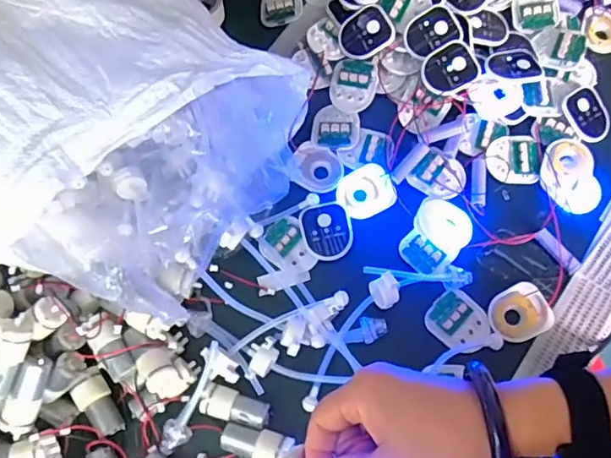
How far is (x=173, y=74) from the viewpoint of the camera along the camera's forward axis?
42.7 cm

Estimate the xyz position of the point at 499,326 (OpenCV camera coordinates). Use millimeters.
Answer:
(183, 92, 511)

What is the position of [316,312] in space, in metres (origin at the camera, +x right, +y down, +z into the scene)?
(0.010, 0.077, 0.503)

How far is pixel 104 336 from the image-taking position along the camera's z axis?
1.593 feet

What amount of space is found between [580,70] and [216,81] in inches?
15.48

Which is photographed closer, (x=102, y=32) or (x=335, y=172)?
(x=102, y=32)

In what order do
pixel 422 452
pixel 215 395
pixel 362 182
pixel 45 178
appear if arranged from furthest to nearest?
pixel 362 182, pixel 215 395, pixel 45 178, pixel 422 452

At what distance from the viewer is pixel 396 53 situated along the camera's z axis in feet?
1.93

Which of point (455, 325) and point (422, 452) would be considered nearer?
point (422, 452)

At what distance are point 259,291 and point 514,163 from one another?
29.0 centimetres

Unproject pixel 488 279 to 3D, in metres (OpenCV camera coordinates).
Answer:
(0.181, 0.050, 0.534)

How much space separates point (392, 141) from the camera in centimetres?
56.7

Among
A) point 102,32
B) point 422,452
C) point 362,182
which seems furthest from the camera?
point 362,182

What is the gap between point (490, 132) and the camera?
1.853 feet

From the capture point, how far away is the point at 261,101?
0.54 metres

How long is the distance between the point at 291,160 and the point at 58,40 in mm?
237

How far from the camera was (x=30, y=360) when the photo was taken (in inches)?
17.71

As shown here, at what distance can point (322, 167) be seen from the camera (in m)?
0.57

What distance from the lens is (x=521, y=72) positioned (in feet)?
1.84

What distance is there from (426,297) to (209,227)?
22.0 centimetres

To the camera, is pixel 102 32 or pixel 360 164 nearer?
pixel 102 32

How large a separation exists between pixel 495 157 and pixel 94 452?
0.47 metres

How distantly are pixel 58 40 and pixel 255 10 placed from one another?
28.4 centimetres
